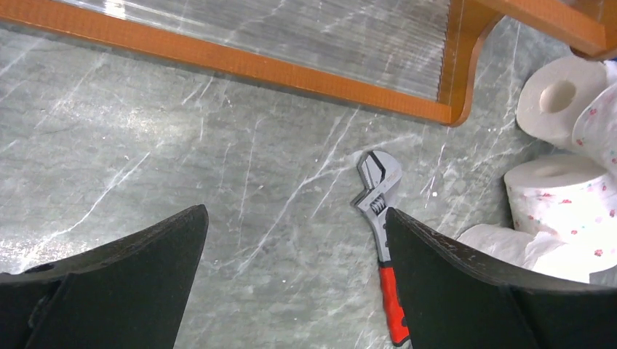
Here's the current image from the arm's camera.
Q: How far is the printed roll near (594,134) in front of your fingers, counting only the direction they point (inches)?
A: 7
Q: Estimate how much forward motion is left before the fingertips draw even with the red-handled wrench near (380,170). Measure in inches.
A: 5
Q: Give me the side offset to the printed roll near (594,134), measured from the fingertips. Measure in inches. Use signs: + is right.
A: 12
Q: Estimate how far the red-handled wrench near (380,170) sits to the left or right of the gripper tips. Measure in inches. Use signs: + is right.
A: 3
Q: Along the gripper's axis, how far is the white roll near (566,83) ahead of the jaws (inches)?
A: 10
